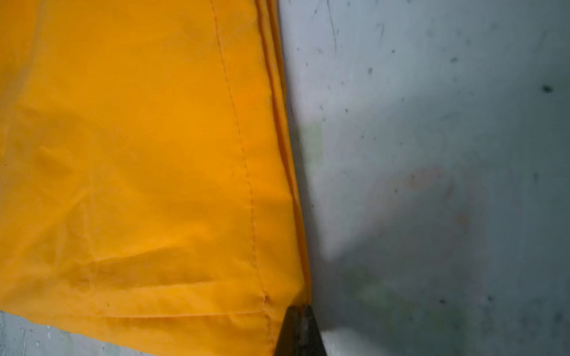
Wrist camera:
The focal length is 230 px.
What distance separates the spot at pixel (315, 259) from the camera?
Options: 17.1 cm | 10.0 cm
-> 10.0 cm
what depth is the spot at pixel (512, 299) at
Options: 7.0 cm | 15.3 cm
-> 7.0 cm
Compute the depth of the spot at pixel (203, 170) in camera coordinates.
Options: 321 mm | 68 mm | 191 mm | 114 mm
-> 114 mm
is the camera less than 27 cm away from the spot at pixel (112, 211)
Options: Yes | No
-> Yes
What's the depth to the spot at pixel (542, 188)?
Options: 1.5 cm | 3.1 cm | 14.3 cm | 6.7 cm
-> 6.7 cm
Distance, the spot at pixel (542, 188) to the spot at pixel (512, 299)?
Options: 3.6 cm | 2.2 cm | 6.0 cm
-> 3.6 cm
